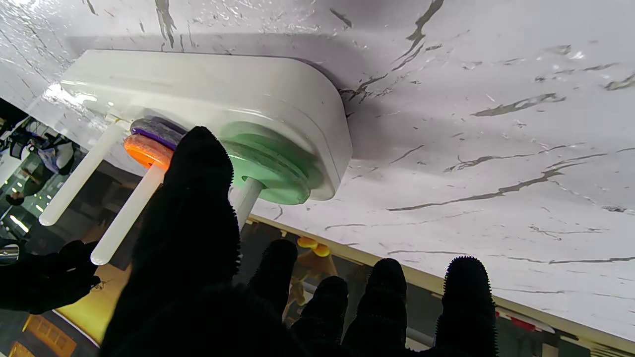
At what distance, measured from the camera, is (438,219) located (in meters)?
0.20

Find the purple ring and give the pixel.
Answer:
(155,131)

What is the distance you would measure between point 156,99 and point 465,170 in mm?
167

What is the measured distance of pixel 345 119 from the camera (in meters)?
0.14

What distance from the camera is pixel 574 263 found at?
174mm

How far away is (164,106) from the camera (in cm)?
14.5

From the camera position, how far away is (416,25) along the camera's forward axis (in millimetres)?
87

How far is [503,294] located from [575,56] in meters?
0.29

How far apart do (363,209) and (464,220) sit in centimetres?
8.7

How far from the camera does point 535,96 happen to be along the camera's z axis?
91 millimetres

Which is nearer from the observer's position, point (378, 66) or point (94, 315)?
point (378, 66)

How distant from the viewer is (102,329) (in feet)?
2.65

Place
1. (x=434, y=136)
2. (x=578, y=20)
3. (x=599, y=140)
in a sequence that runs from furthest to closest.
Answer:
(x=434, y=136), (x=599, y=140), (x=578, y=20)

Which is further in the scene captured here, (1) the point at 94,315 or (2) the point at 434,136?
(1) the point at 94,315

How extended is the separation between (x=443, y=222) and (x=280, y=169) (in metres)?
0.14

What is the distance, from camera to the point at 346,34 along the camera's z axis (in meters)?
0.10

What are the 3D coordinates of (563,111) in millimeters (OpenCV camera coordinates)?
(87, -26, 91)

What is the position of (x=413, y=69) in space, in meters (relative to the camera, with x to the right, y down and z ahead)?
(0.040, -0.044, 0.101)

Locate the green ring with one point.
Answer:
[279, 169]

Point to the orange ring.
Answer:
[145,151]
